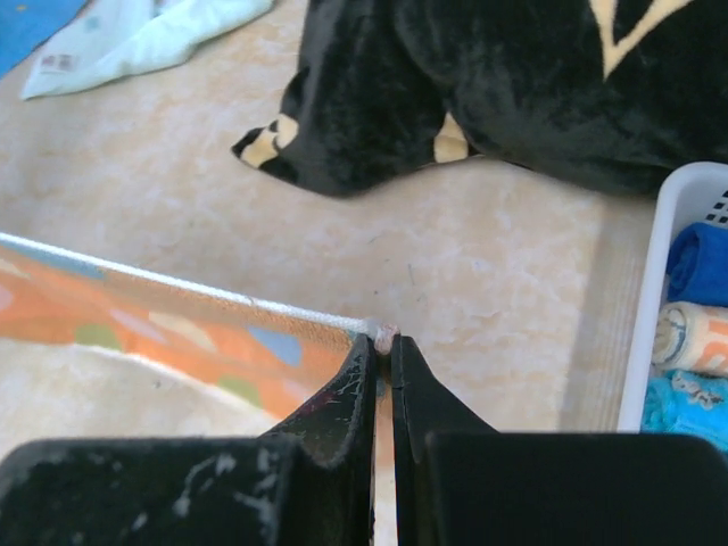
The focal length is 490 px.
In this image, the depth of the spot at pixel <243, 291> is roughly 517 mm.
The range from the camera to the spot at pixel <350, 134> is 465 mm.
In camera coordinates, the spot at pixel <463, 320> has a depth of 461 mm.
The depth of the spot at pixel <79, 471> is 34 mm.
